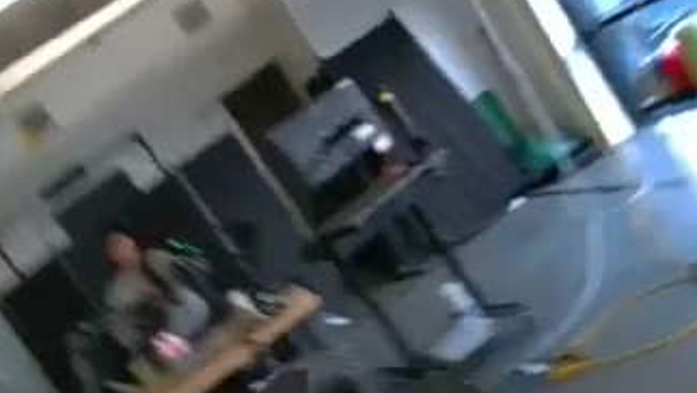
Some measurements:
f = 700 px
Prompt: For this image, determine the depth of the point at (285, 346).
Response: 3.032 metres

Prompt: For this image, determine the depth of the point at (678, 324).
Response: 2.655 metres

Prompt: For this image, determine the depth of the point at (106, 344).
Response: 3.301 metres

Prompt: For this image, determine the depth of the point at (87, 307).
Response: 3.413 metres

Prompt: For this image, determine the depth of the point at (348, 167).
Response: 3.258 metres

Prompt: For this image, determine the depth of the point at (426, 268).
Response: 3.584 metres

